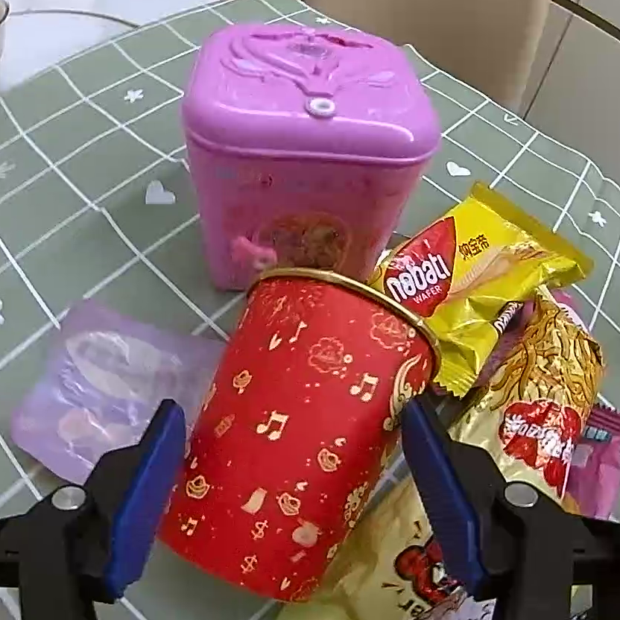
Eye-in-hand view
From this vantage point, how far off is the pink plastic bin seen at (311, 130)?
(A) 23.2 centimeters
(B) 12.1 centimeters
B
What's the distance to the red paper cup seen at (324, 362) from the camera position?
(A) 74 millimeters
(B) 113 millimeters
B
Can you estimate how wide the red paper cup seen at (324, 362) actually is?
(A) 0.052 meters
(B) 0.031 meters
A
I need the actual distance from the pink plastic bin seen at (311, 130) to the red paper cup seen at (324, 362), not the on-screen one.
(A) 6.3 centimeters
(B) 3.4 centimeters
A
